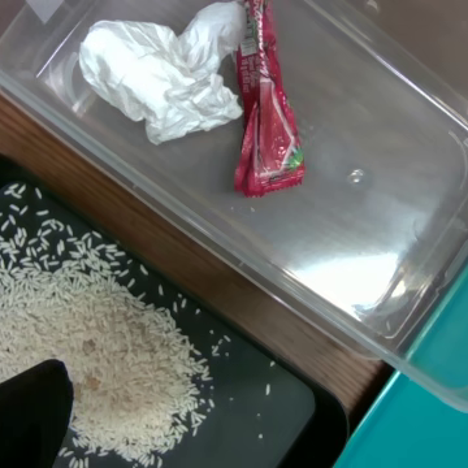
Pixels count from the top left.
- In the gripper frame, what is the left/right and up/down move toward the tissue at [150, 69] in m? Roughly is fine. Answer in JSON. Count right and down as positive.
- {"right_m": -0.06, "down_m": -0.05}
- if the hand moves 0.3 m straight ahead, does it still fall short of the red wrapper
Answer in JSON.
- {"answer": false}
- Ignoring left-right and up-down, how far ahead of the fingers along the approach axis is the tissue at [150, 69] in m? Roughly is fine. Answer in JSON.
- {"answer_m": 0.17}
